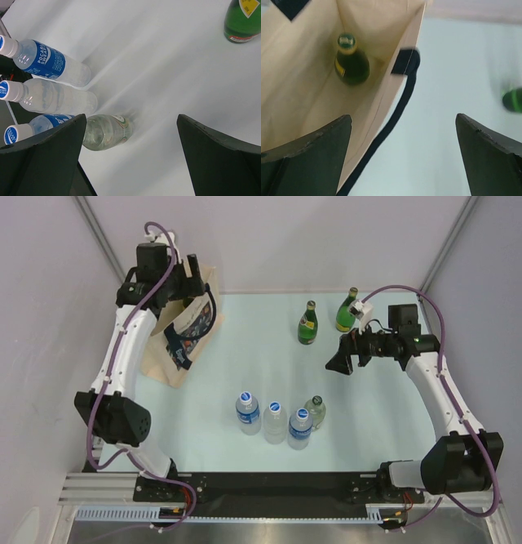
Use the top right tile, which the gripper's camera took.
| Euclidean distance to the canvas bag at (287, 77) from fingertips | 22.9 centimetres |
